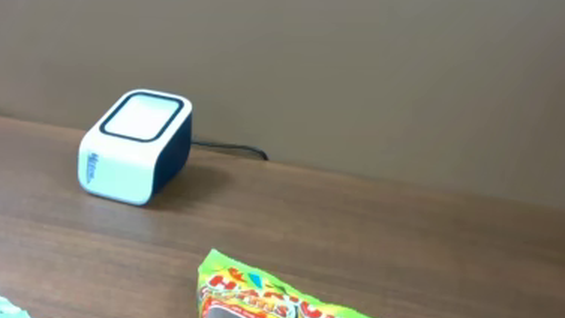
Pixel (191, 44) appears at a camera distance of 61.2 cm.
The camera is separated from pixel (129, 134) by 50.8 cm.
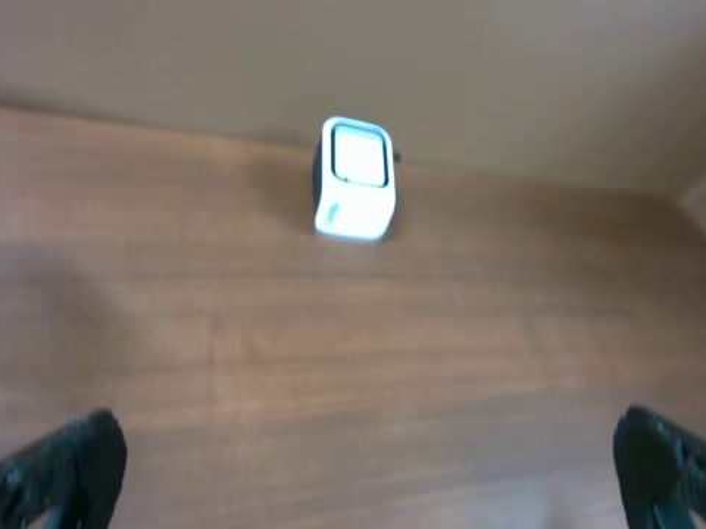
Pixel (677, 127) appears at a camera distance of 80.4 cm.
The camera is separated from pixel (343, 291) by 52.1 cm.
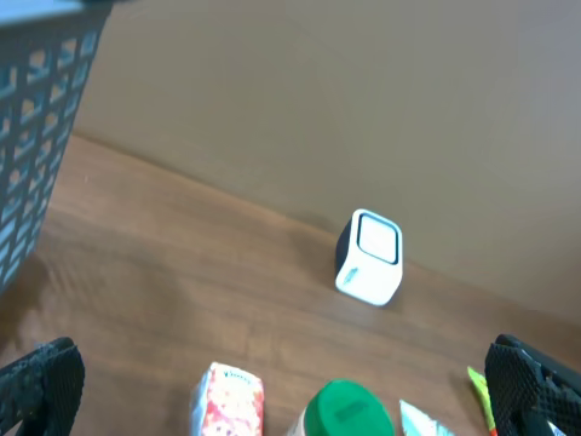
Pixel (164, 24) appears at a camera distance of 54.4 cm.
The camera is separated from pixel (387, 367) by 48.8 cm.
